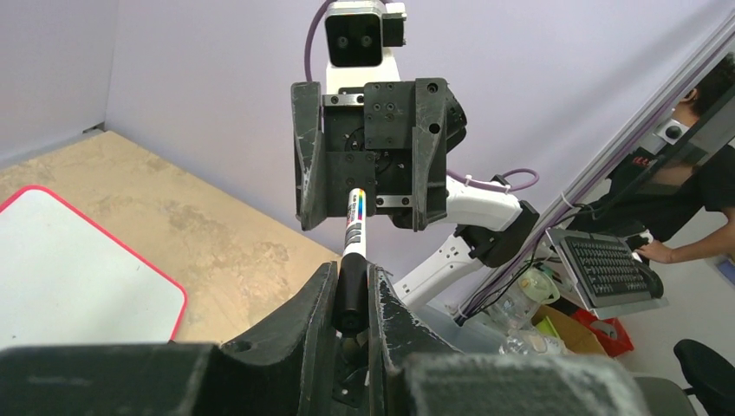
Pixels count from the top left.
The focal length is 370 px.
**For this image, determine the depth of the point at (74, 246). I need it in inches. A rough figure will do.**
20 in

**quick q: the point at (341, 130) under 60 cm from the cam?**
Yes

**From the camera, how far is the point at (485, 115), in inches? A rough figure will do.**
29 in

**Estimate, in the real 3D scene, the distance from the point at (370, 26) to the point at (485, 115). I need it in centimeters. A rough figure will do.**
53 cm

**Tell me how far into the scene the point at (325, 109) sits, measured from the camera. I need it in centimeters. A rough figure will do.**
28 cm

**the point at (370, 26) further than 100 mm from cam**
Yes

